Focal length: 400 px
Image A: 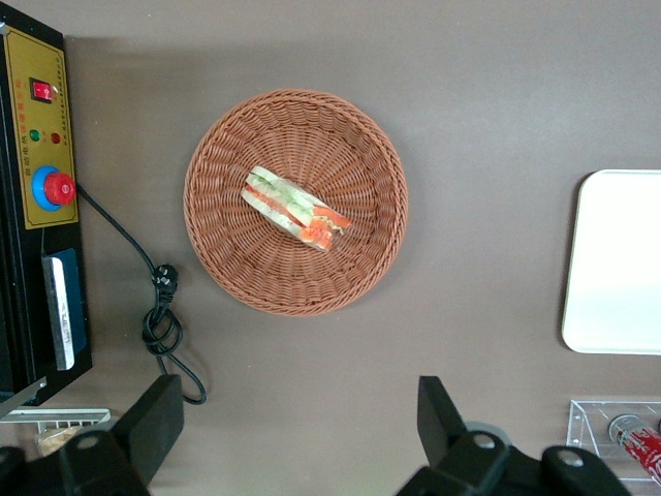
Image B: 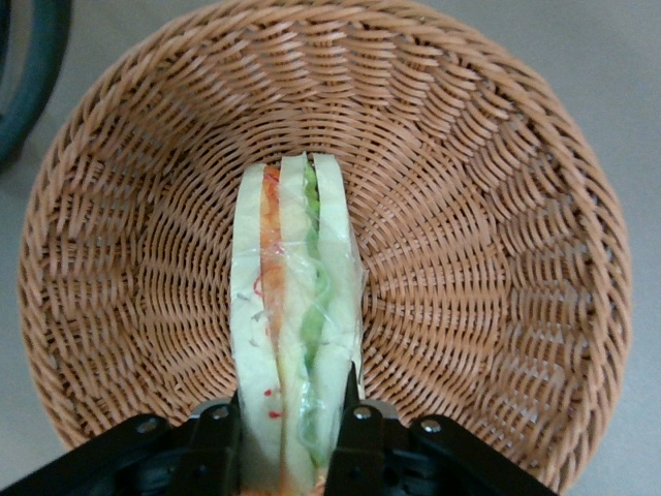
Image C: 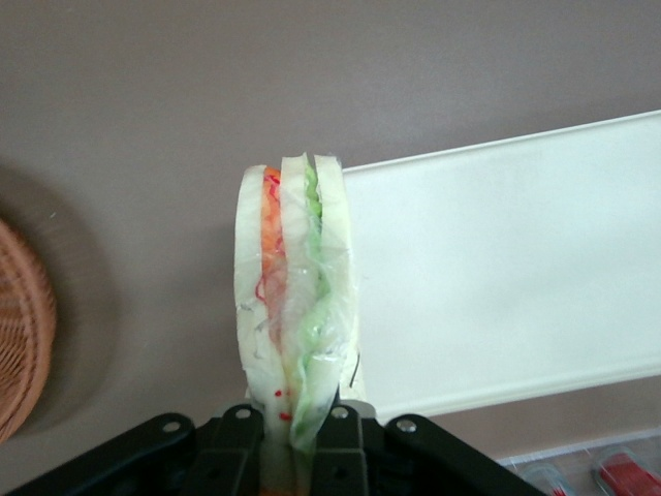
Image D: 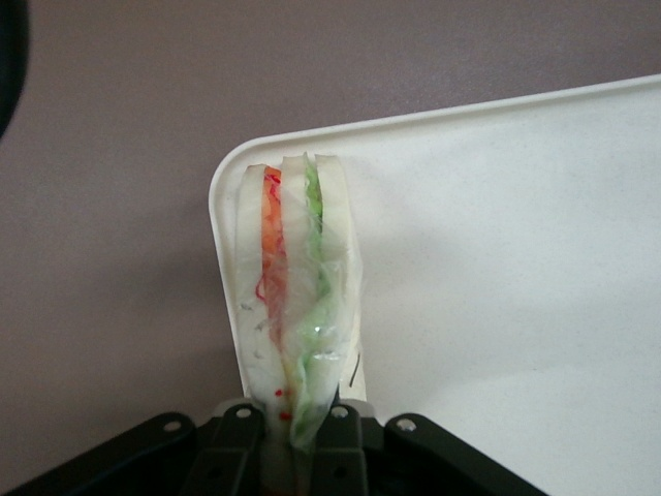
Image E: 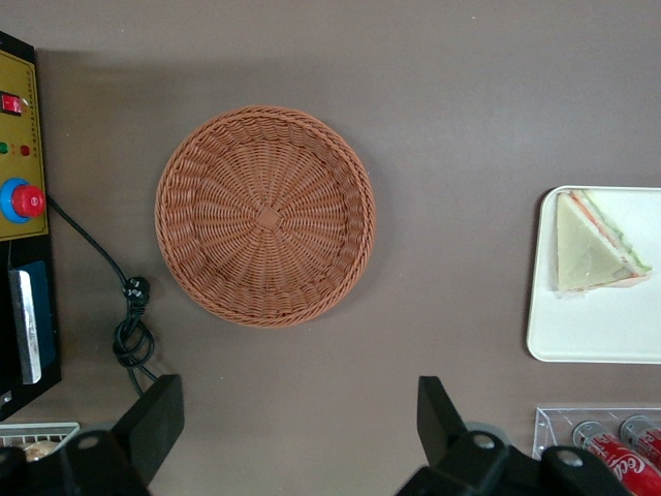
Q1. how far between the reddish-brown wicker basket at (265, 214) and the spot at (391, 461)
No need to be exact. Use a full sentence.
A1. As the crow flies, the reddish-brown wicker basket at (265, 214) to the spot at (391, 461) is 17 inches.

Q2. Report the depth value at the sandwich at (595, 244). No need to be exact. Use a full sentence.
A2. The distance from the camera to the sandwich at (595, 244) is 23 inches.

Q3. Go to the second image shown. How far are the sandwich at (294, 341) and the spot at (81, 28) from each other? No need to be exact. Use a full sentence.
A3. The real-world distance between the sandwich at (294, 341) and the spot at (81, 28) is approximately 10 inches.

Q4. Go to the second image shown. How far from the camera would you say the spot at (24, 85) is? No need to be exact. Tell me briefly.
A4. The depth at the spot at (24, 85) is 10 inches.

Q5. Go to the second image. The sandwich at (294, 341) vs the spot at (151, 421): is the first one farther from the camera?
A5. yep

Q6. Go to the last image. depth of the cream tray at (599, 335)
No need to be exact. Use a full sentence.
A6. Measured from the camera, the cream tray at (599, 335) is 24 inches away.

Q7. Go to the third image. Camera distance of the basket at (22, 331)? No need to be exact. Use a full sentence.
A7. The distance from the camera to the basket at (22, 331) is 14 inches.

